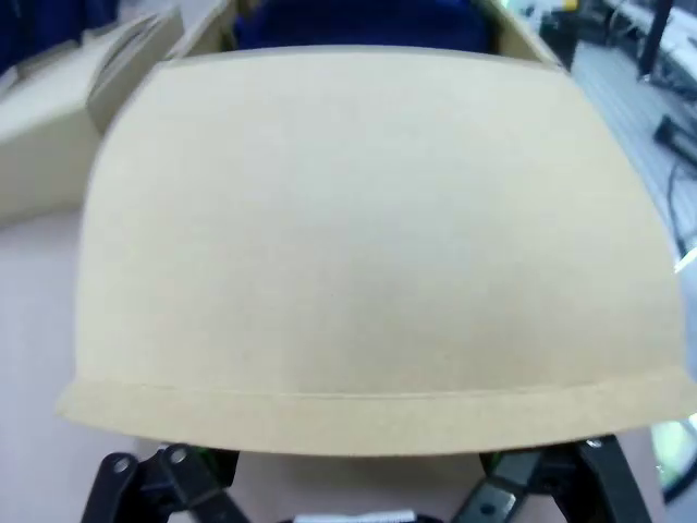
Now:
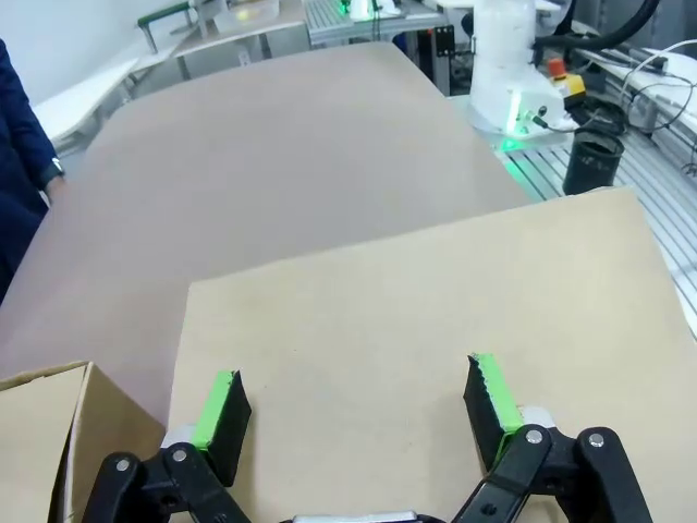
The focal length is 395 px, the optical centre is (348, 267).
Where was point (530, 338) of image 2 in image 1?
out of view
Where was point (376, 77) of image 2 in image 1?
out of view
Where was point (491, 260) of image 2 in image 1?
out of view
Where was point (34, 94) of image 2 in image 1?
out of view
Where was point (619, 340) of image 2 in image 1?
out of view
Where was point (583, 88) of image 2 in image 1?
[574, 9]
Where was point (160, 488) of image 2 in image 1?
on the gripper
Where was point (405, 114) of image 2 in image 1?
out of view
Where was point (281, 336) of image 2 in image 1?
out of view
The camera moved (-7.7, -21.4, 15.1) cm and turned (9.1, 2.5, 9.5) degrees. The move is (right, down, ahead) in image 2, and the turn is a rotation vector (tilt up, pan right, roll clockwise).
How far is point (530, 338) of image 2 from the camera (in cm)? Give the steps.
Same point in image 1: out of view, so can't triangulate
Depth ≈ 15.1 cm
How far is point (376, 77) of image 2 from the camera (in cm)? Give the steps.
Same point in image 1: out of view, so can't triangulate
Depth ≈ 57.6 cm
